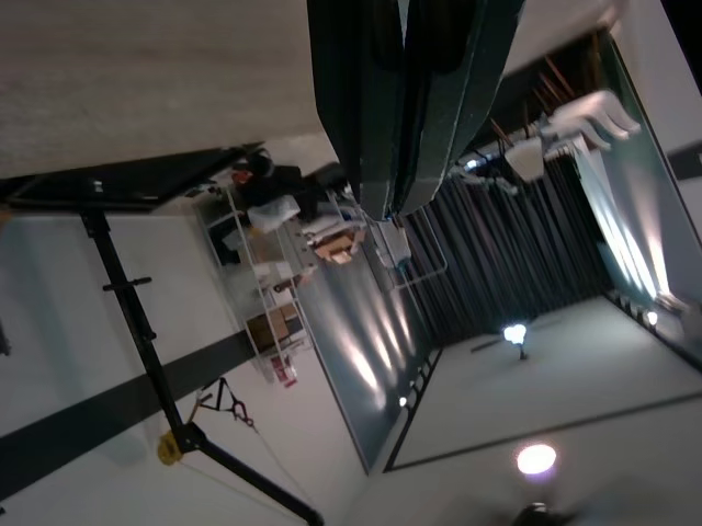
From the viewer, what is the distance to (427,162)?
3.21 inches

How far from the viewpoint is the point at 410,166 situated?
0.082 metres

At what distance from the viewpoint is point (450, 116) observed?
72 millimetres

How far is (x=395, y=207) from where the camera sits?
0.322 feet

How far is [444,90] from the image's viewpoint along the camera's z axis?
0.067 metres

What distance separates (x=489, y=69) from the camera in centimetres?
6.6
